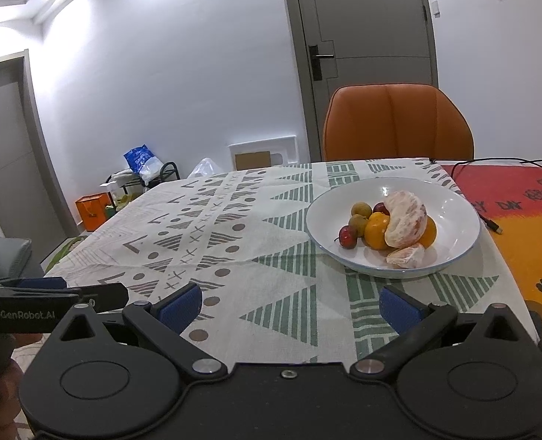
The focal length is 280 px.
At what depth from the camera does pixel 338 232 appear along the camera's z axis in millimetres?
307

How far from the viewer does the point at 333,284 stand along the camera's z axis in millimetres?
268

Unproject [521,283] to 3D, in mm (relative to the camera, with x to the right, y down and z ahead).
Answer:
(259, 67, 195)

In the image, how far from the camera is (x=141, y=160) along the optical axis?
186.5 centimetres

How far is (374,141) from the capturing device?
2.484 feet

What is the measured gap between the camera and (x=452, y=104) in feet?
2.195

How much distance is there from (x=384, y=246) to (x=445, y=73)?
1569 millimetres

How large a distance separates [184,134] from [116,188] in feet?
2.375

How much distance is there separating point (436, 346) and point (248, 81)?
5.951ft

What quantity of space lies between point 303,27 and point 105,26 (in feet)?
5.160

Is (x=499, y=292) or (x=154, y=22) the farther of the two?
(x=154, y=22)

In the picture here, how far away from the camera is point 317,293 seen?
260 millimetres

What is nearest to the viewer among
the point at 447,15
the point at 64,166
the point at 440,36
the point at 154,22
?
the point at 447,15

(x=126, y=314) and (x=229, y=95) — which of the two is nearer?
(x=126, y=314)

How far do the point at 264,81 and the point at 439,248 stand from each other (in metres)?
1.629

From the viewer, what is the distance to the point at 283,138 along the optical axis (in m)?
1.736

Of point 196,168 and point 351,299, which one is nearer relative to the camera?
point 351,299

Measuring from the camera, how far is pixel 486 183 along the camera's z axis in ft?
1.296

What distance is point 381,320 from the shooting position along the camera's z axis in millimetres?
215

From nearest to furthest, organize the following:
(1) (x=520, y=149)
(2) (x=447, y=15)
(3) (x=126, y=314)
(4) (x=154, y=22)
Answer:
(3) (x=126, y=314), (1) (x=520, y=149), (2) (x=447, y=15), (4) (x=154, y=22)

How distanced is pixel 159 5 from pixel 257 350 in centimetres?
215.8

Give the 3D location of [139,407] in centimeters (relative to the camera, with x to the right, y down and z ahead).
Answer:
(-2.6, 3.6, 4.0)

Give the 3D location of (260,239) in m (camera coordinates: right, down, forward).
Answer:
(-0.013, 0.025, 0.363)
